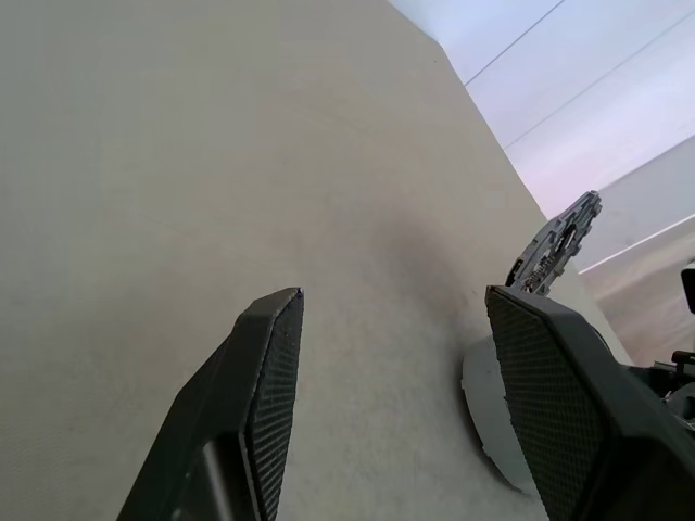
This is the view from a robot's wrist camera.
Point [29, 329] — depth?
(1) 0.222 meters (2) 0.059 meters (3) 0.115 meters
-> 3
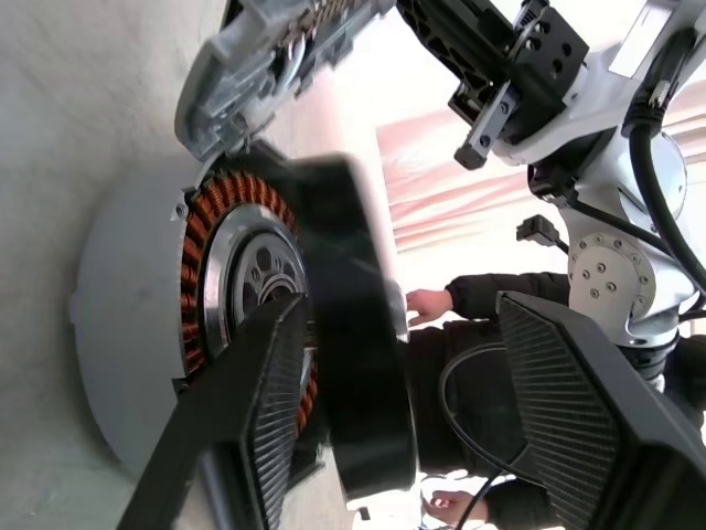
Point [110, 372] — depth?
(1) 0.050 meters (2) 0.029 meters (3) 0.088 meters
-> 3
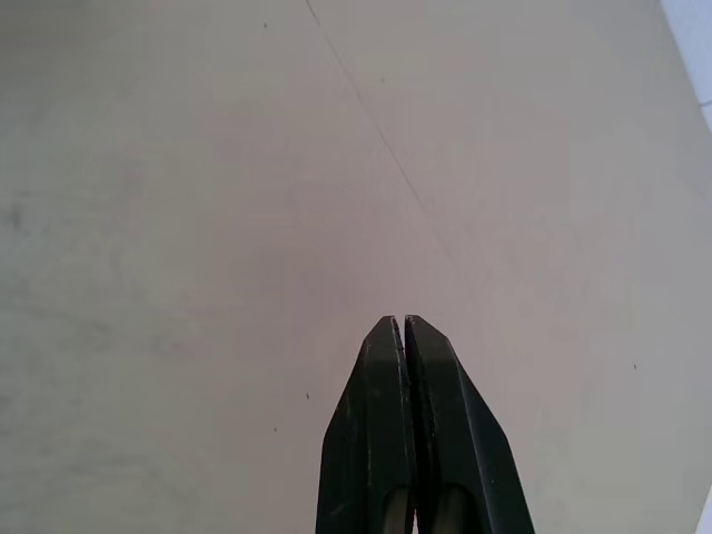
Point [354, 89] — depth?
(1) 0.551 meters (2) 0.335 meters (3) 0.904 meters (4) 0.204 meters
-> 4
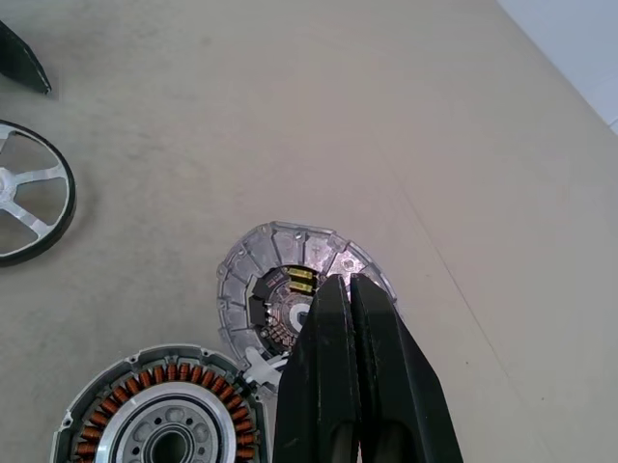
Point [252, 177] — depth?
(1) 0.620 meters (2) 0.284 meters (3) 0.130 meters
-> 2
